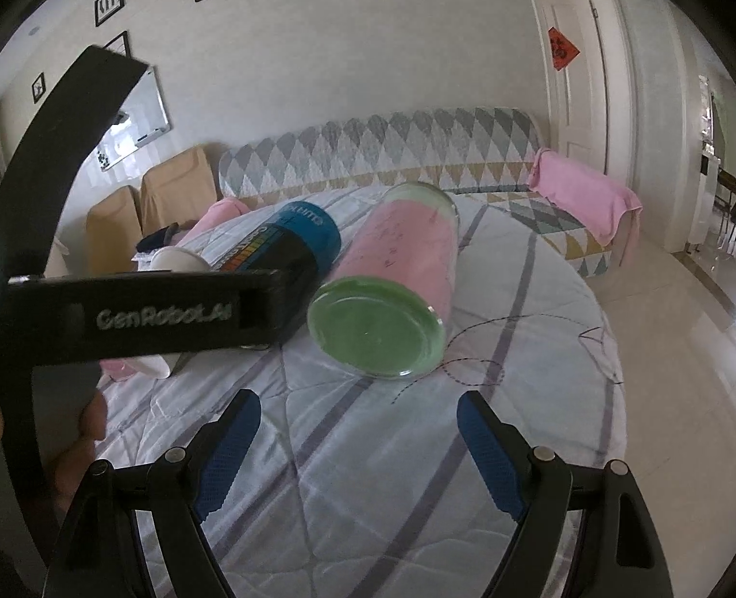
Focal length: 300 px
[request] Depth estimate for the point at (x=318, y=496), please. [inches] Tell me briefly.
[reply] Depth: 4.1 in.
[request] Is the distance from the camera to the point at (x=395, y=99) greater than the distance to the point at (x=374, y=359)? (yes/no)
[reply] yes
[request] What's the range from the camera to the point at (x=250, y=171)? [inches] Answer in a sentence.
[reply] It's roughly 46.2 in from the lens.
[request] camera to the point at (x=408, y=95) distance pls
[inches] Answer in a sentence.
[reply] It's 46.9 in away.
[request] Give me the depth of the point at (x=529, y=108). [inches] Tell me briefly.
[reply] Close to 48.4 in.
[request] How far is the point at (x=609, y=246) from me, looking through this camera? [inches] Tell me briefly.
[reply] Around 33.0 in.
